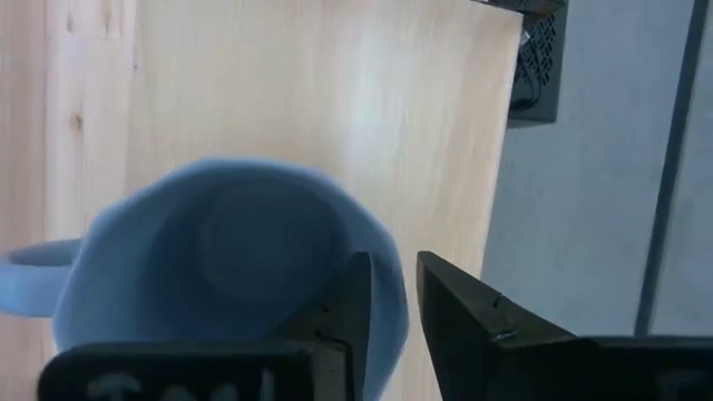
How far does the camera sit from the point at (539, 72)? Answer in a sentence.
The z-distance from the camera to the point at (539, 72) is 66.2 centimeters.
how far the point at (35, 160) from the point at (285, 143)
Answer in a sentence.
Measured in 3D, the distance from the point at (35, 160) to the point at (285, 143) is 24.8 centimeters.
Need to know how much deeper the point at (556, 266) is than the point at (285, 143). Answer in a sentence.
The extra depth of the point at (556, 266) over the point at (285, 143) is 122.3 centimeters.
